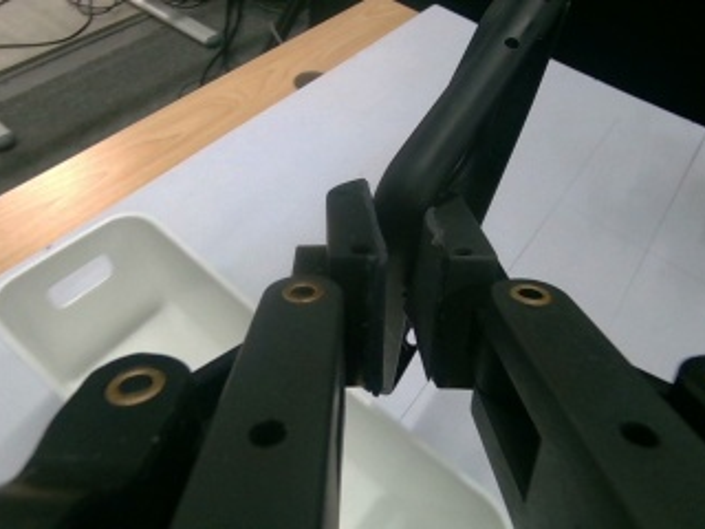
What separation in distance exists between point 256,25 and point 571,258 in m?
1.80

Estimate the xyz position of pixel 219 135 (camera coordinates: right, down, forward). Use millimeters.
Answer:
(-142, -138, 511)

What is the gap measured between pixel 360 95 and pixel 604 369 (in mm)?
518

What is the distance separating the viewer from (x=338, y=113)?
0.52 metres

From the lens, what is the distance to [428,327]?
95 mm

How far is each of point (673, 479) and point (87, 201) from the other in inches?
19.22

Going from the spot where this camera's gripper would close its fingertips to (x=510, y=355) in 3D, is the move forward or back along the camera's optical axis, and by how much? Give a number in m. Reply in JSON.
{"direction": "back", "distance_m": 0.036}

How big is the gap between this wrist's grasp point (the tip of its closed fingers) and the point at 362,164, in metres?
0.38

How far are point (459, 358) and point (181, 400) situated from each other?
0.05 meters

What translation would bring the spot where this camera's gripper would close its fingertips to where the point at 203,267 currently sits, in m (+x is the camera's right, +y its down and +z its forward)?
(-0.090, 0.006, 0.165)

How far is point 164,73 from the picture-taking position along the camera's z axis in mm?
1661

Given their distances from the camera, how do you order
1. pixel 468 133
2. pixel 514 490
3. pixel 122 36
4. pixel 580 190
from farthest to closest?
pixel 122 36 → pixel 580 190 → pixel 468 133 → pixel 514 490

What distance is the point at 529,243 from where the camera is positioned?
1.425 feet

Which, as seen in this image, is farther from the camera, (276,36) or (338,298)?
(276,36)

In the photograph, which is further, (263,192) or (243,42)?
(243,42)

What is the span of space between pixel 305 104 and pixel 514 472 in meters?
0.50

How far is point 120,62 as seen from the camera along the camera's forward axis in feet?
5.48

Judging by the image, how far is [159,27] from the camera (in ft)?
6.00

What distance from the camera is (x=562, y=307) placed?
0.250 ft

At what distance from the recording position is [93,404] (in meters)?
0.06

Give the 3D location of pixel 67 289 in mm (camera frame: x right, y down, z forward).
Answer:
(-211, 19, 354)

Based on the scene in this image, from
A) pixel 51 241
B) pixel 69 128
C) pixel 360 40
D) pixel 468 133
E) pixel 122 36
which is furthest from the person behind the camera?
pixel 122 36

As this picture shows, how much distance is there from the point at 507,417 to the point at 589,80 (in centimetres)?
65.2

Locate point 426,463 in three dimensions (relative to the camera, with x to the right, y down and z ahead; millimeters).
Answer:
(36, 97, 232)

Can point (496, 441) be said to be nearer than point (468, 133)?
Yes

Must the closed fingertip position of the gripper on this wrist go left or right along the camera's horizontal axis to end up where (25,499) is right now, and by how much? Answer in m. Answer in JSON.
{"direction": "left", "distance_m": 0.036}

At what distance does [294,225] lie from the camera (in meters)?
0.42
